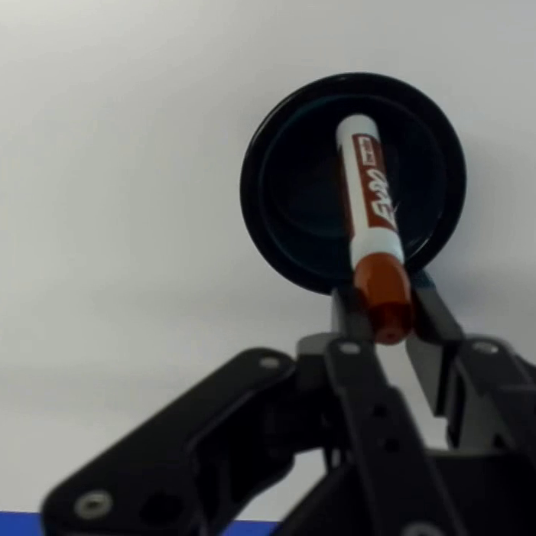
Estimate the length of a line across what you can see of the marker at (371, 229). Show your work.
Real span ≈ 1.6 cm
Edge pixels: (349, 234), (395, 224)
Span in the image = √((395 - 349)² + (234 - 224)²) = 47 px
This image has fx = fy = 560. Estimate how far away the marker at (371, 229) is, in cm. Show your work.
Distance = focal length · real span / span in the image = 560 · 1.6 / 47 = 19.1 cm
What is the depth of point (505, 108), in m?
0.34
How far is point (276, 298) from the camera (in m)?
0.36
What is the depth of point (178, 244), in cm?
35.0
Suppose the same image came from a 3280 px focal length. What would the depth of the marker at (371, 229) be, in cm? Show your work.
Distance = focal length · real span / span in the image = 3280 · 1.6 / 47 = 111.7 cm
